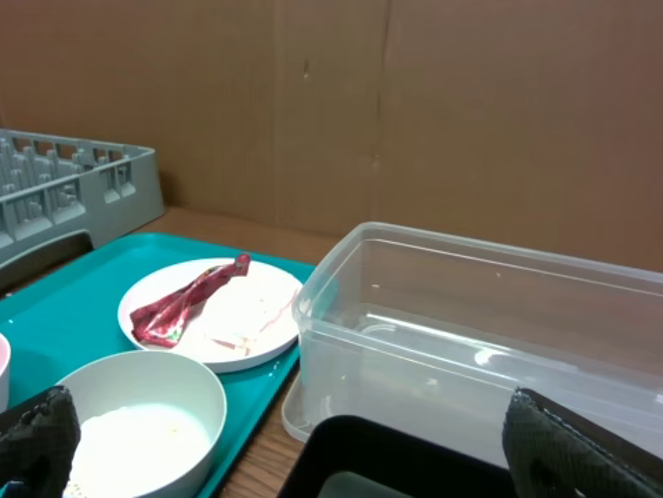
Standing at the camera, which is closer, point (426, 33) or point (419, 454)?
point (419, 454)

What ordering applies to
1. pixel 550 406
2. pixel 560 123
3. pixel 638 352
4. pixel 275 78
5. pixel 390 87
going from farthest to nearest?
pixel 275 78, pixel 390 87, pixel 560 123, pixel 638 352, pixel 550 406

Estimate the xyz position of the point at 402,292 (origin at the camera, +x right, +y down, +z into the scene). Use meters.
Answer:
(0.069, 0.043, 0.449)

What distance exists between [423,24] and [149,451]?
513 millimetres

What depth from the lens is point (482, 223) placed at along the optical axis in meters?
0.60

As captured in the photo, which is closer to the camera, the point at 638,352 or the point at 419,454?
the point at 419,454

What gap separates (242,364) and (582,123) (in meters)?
0.45

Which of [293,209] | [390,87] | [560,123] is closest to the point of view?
[560,123]

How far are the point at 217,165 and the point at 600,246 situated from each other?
527mm

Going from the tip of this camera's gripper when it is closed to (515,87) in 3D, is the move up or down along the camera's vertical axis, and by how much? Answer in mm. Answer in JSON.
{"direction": "up", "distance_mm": 216}

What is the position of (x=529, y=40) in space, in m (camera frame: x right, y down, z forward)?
(0.213, -0.225, 0.503)

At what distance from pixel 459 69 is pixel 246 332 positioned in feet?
1.26

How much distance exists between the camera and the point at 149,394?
1.043 feet

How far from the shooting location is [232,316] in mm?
439

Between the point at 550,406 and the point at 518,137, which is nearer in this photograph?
the point at 550,406

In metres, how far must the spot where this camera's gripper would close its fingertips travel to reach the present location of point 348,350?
0.19

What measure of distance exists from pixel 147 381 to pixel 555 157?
49.5 cm

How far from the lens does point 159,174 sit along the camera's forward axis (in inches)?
28.68

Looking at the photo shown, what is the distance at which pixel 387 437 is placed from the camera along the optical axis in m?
0.28

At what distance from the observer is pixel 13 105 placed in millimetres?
777

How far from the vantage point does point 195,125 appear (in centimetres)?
66.8

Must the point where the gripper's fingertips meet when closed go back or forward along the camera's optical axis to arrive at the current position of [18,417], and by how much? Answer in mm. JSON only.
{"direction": "back", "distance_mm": 22}

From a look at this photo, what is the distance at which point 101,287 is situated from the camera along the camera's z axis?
48.6 centimetres

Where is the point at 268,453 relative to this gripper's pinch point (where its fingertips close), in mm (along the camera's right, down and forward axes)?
(-35, 108, 216)

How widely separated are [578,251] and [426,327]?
25.1 centimetres

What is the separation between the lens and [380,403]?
292 millimetres

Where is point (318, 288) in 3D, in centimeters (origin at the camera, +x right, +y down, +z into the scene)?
(-1.0, 2.9, 32.6)
